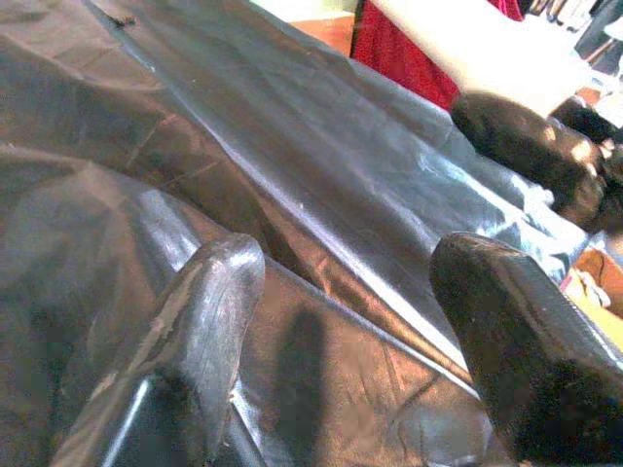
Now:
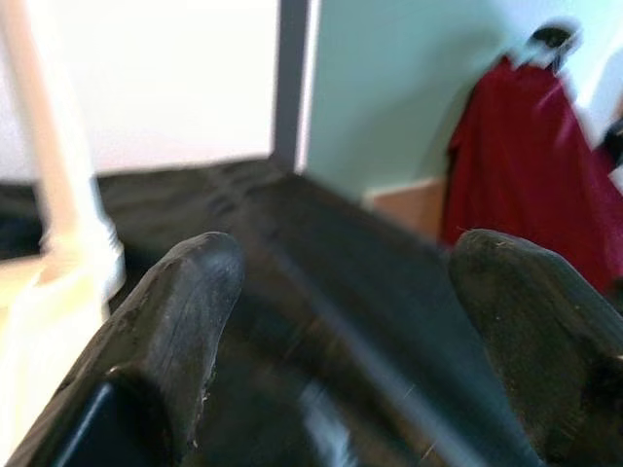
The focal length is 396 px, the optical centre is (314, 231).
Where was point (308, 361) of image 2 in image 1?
[158, 162]
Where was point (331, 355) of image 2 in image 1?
[195, 157]
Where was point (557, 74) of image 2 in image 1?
out of view
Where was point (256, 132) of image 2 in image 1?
out of view
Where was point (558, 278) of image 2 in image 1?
on the gripper
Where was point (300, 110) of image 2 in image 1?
out of view
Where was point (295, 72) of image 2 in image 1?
out of view
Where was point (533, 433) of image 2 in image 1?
on the gripper
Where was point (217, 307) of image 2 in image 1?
on the gripper
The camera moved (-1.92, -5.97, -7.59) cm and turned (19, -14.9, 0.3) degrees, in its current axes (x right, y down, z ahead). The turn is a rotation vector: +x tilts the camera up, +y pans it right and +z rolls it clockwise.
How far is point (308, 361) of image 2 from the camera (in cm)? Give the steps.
In image 1: (158, 162)
Lens distortion: small
Without the rotation = (158, 162) rotated by (-19, 14.9, -0.3) degrees = (269, 296)
Parallax in y = 296 - 361 = -65 px
Pixels from centre = 296 - 231 = 65 px
Depth = (focal length * move down - pixels from centre * move ahead) / parallax = (396 * (-5.97) - 65 * (-7.59)) / (-65) = (-2364.12 - (-493.35)) / (-65) = -1870.77 / (-65) = 28.8 cm
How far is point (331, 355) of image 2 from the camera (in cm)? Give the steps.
In image 1: (195, 157)
Lens distortion: small
Without the rotation = (195, 157) rotated by (-19, 14.9, -0.3) degrees = (303, 291)
Parallax in y = 291 - 355 = -64 px
Pixels from centre = 291 - 231 = 60 px
Depth = (focal length * move down - pixels from centre * move ahead) / parallax = (396 * (-5.97) - 60 * (-7.59)) / (-64) = (-2364.12 - (-455.4)) / (-64) = -1908.72 / (-64) = 29.8 cm
